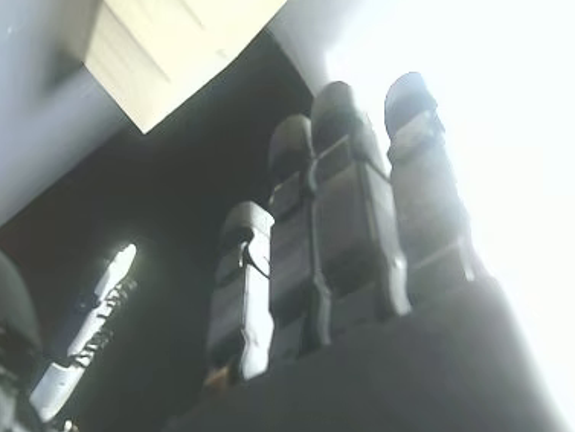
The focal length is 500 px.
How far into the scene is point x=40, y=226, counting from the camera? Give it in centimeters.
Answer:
91.7 cm
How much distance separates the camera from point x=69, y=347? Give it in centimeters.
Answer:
47.6 cm
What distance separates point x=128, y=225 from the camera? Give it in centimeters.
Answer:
93.6 cm
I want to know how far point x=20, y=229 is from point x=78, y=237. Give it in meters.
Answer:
0.099 m
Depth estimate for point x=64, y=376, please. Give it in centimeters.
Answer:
48.3 cm
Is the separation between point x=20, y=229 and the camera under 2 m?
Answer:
yes
